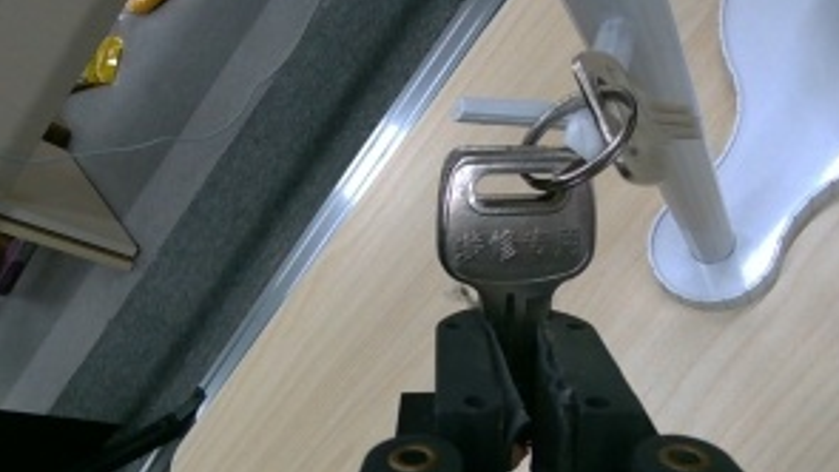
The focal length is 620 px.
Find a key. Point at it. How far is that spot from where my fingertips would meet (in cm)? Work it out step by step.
Where the fingertips would meet: pixel (513, 357), depth ≈ 11.4 cm
Key: pixel (516, 237), depth ≈ 11.0 cm
Forward = object depth - fingertip depth = 11.0 - 11.4 = -0.4 cm
Right of the fingertips ≈ 0.0 cm
Down from the fingertips ≈ -2.1 cm
Distance = √(forward² + right² + down²) = √((-0.4)² + 0.0² + (-2.1)²) = 2.1 cm
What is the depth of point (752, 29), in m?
0.30
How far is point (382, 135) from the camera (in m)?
1.42
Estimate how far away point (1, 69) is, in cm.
133.8
